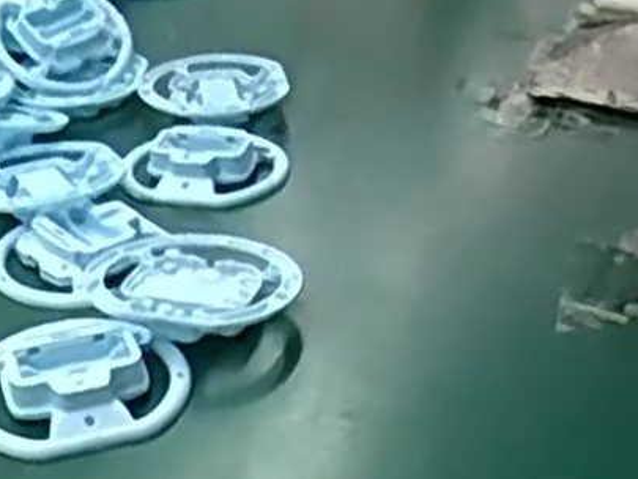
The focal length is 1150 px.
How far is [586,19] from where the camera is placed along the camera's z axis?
94.7cm

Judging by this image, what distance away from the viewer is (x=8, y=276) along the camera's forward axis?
2.045 feet

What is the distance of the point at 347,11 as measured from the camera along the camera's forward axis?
1.43 m

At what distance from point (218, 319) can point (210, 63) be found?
14.49 inches

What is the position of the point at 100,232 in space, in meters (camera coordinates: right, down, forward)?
(-0.123, -0.004, 0.641)

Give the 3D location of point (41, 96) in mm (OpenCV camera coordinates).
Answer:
(-196, -102, 808)

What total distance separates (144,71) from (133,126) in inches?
2.29

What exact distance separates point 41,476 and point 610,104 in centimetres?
50.0

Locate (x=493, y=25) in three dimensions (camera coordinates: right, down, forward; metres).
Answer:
(0.199, -0.246, 1.392)

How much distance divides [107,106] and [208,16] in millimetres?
644

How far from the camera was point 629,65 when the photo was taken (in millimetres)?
883

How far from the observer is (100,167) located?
70.5cm

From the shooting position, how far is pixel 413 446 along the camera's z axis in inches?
19.01

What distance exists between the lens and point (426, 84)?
147.8cm

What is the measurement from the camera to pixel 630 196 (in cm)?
73.4

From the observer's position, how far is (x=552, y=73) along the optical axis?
868mm

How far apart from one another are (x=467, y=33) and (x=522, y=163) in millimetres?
649

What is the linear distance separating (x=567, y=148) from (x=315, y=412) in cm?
32.8
